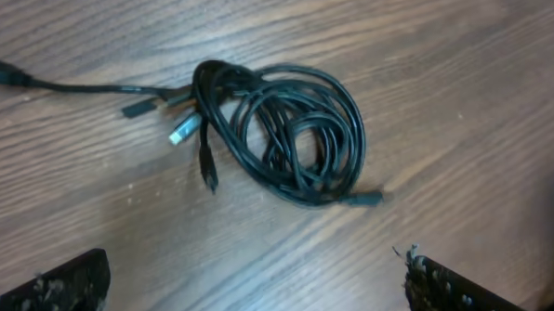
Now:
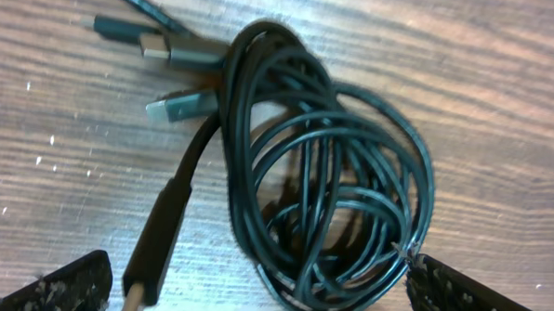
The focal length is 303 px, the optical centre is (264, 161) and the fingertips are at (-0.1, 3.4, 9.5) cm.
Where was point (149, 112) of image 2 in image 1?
[171, 143]
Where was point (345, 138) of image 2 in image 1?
[277, 96]
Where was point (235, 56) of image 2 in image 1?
[196, 88]
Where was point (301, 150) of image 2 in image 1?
[260, 117]
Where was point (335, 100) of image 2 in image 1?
[261, 80]
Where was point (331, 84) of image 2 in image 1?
[254, 73]
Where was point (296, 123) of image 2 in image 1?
[247, 102]
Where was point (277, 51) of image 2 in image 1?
[214, 74]
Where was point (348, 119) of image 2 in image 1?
[273, 85]
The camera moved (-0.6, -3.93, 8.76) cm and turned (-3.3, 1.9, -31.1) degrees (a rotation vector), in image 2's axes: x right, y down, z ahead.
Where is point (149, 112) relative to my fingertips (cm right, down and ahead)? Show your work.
Match in image 1: (171, 143)
Lens distortion: small
Corrected for the turn = (171, 143) rotated by (3.3, -1.9, 31.1) degrees = (187, 77)
Disparity in x = 187 - 149 = 38 px
Pixels from centre = 187 - 264 = -77 px
Depth = (focal length * move right - pixels from centre * move ahead) / disparity = (303 * (-0.6) - (-77) * 8.76) / 38 = (-181.8 - (-674.52)) / 38 = 492.72 / 38 = 13.0 cm
Right of the camera = (x - centre x) * depth / focal length = (149 - 264) * 13.0 / 303 = -4.9 cm
Down from the camera = (y - centre y) * depth / focal length = (112 - 161) * 13.0 / 303 = -2.1 cm
From the fingertips = (right, down, depth) - fingertips = (-4.9, -2.1, 13.0) - (-0.1, 3.4, 9.5) = (-4.8, -5.5, 3.5) cm
Is that point where the fingertips would close? no
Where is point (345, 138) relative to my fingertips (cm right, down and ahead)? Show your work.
Match in image 1: (277, 96)
Lens distortion: small
Corrected for the turn = (277, 96) rotated by (3.3, -1.9, 31.1) degrees = (304, 92)
Disparity in y = 92 - 138 = -46 px
Pixels from centre = 92 - 161 = -69 px
Depth = (focal length * move down - pixels from centre * move ahead) / disparity = (303 * (-3.93) - (-69) * 8.76) / (-46) = (-1190.79 - (-604.44)) / (-46) = -586.35 / (-46) = 12.7 cm
Right of the camera = (x - centre x) * depth / focal length = (345 - 264) * 12.7 / 303 = 3.4 cm
Down from the camera = (y - centre y) * depth / focal length = (138 - 161) * 12.7 / 303 = -1.0 cm
From the fingertips = (right, down, depth) - fingertips = (3.4, -1.0, 12.7) - (-0.1, 3.4, 9.5) = (3.5, -4.4, 3.2) cm
Is that point where the fingertips would close? no
